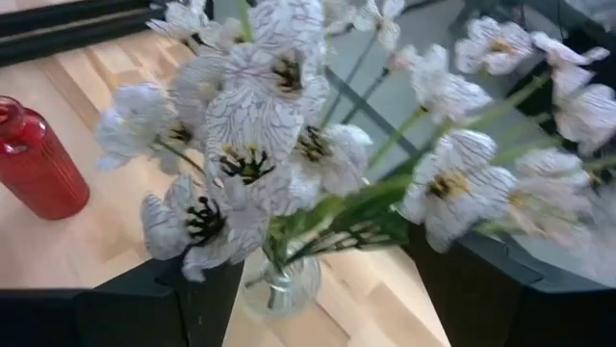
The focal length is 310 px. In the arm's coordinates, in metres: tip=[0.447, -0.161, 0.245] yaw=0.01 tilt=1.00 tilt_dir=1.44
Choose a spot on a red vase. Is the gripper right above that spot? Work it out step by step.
Red vase: pixel (41, 177)
Where the gripper would land: (262, 336)
Gap right in the image ≈ -0.206 m
Gap up in the image ≈ 0.102 m
Image right, in the arm's axes = (cos(yaw), sin(yaw)) = (cos(0.01), sin(0.01)) = (1.000, 0.010)
Image up, in the arm's axes = (-sin(yaw), cos(yaw)) = (-0.010, 1.000)
Move = gap right · image right + gap up · image up = -0.206 · (1.000, 0.010) + 0.102 · (-0.010, 1.000) = (-0.207, 0.100) m
Target = tip + move = (0.447, -0.161) + (-0.207, 0.100) = (0.240, -0.061) m
Distance to move = √((-0.207)² + 0.100²) = 0.230 m
Lined up (within 0.02 m)? 0.230 ≥ 0.02, so no
